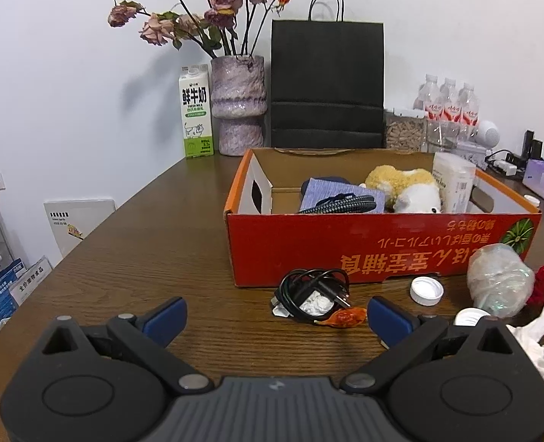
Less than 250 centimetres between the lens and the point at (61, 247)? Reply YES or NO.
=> YES
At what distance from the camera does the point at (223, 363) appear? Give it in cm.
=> About 17.7 centimetres
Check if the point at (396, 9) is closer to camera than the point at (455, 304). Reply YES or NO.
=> NO
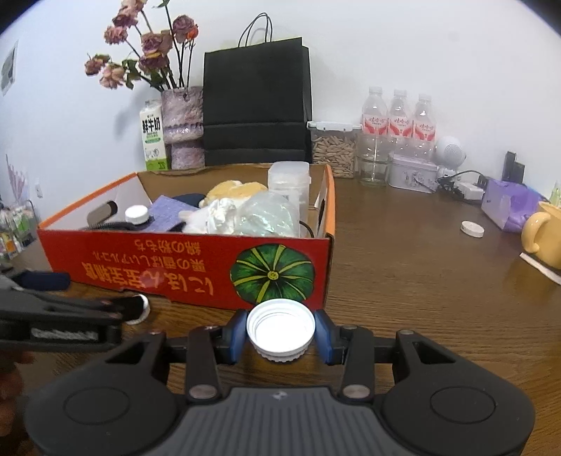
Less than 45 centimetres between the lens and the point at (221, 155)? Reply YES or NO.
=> NO
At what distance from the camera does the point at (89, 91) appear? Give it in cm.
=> About 69.9 centimetres
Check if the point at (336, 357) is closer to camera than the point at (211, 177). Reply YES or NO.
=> YES
